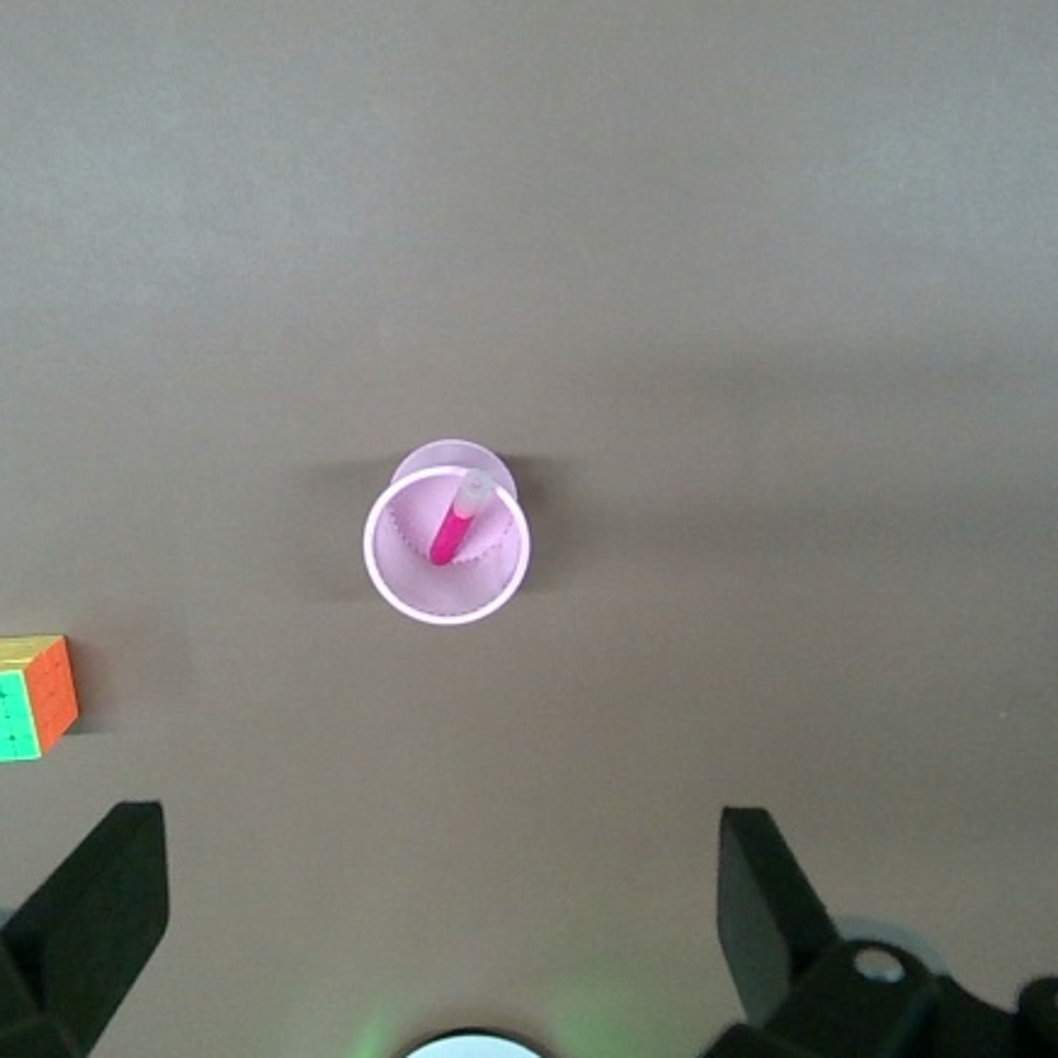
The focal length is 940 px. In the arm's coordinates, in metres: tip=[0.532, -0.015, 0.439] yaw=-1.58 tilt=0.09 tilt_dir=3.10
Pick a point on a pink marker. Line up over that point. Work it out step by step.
Pink marker: at (476, 486)
Where the gripper would land: (484, 511)
Error right in the picture ≈ -0.004 m
Error up in the picture ≈ 0.014 m
Picture right, in the arm's axes = (cos(yaw), sin(yaw)) = (cos(-1.58), sin(-1.58)) = (-0.009, -1.000)
Picture up, in the arm's axes = (-sin(yaw), cos(yaw)) = (1.000, -0.009)
Move = error right · picture right + error up · picture up = -0.004 · (-0.009, -1.000) + 0.014 · (1.000, -0.009) = (0.014, 0.004) m
New position = tip + move = (0.532, -0.015) + (0.014, 0.004) = (0.546, -0.011) m
Distance to move = √(0.014² + 0.004²) = 0.015 m
Lined up before the move (within 0.02 m)? 0.015 < 0.02, so yes
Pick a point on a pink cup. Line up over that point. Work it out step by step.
Pink cup: at (476, 583)
Where the gripper would land: (484, 511)
Error right in the picture ≈ -0.008 m
Error up in the picture ≈ -0.054 m
Picture right, in the arm's axes = (cos(yaw), sin(yaw)) = (cos(-1.58), sin(-1.58)) = (-0.009, -1.000)
Picture up, in the arm's axes = (-sin(yaw), cos(yaw)) = (1.000, -0.009)
Move = error right · picture right + error up · picture up = -0.008 · (-0.009, -1.000) + (-0.054) · (1.000, -0.009) = (-0.054, 0.008) m
New position = tip + move = (0.532, -0.015) + (-0.054, 0.008) = (0.478, -0.007) m
Distance to move = √((-0.054)² + 0.008²) = 0.055 m
Lined up before the move (within 0.02 m)? 0.055 ≥ 0.02, so no
